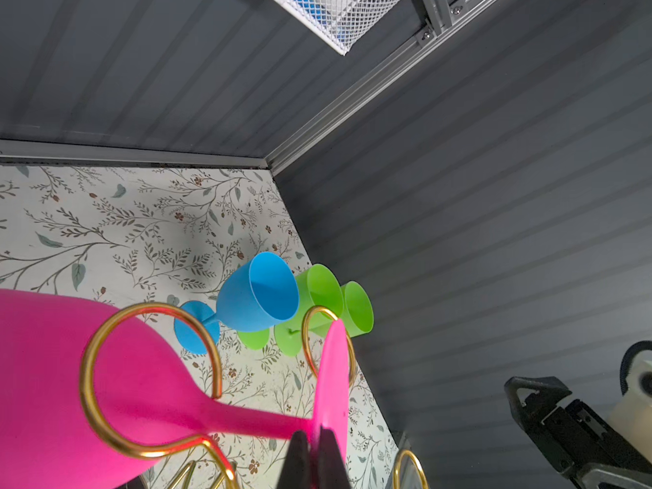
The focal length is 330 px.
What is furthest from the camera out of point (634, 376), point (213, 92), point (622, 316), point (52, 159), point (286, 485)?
point (622, 316)

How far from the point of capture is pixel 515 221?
65.3 cm

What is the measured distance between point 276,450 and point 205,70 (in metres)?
0.535

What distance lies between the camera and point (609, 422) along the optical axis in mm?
348

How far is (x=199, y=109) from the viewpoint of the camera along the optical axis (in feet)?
1.737

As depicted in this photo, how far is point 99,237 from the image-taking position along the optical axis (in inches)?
16.13

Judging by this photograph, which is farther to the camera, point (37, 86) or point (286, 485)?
point (37, 86)

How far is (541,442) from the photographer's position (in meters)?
0.361

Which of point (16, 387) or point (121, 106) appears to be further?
point (121, 106)

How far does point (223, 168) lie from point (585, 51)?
662 mm

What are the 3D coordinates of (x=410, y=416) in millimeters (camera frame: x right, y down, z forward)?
(209, 403, 813)

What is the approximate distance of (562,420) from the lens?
36.3 centimetres

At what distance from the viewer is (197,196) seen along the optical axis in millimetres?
577

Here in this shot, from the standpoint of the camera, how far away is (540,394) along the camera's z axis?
14.55 inches

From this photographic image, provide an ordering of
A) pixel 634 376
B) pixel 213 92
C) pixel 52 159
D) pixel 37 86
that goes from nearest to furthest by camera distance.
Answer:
pixel 634 376 → pixel 37 86 → pixel 52 159 → pixel 213 92

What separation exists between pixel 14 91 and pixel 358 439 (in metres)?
0.738

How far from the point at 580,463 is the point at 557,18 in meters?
0.628

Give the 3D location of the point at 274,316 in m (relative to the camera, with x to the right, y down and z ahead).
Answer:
(-0.065, 0.084, 0.398)

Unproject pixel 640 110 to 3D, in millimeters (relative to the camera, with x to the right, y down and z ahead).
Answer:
(498, -198, 557)

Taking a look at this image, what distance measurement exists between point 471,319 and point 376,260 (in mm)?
235

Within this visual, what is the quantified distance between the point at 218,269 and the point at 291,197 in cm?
37.2

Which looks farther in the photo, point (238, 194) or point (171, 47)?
point (238, 194)

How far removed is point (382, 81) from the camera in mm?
712
